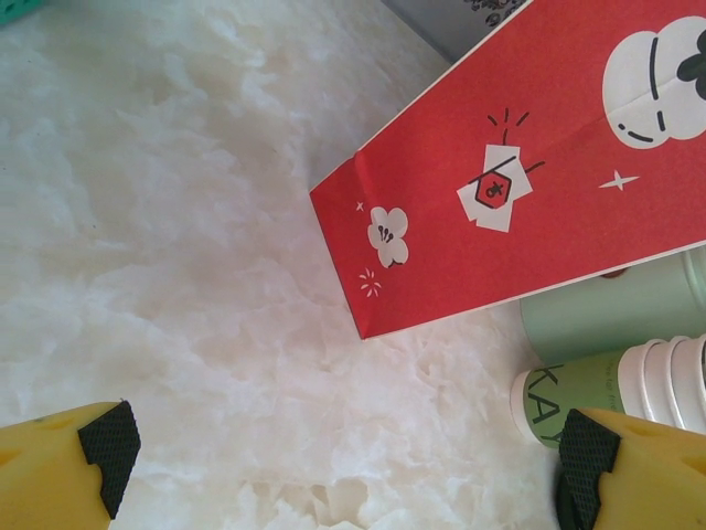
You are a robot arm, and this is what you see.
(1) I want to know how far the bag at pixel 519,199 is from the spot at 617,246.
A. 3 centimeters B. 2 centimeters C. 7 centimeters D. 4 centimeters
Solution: D.
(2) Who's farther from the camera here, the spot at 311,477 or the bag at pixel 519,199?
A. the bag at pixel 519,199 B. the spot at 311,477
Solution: B.
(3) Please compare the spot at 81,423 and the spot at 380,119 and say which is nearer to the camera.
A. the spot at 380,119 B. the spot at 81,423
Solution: B.
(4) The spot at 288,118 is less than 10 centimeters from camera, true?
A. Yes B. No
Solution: B.
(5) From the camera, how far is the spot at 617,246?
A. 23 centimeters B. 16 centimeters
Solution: B.
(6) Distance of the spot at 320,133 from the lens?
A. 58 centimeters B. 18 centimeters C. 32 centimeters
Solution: C.
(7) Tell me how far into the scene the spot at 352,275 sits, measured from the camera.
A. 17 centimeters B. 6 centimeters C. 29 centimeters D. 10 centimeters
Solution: C.
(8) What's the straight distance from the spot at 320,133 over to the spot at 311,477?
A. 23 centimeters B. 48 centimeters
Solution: A.
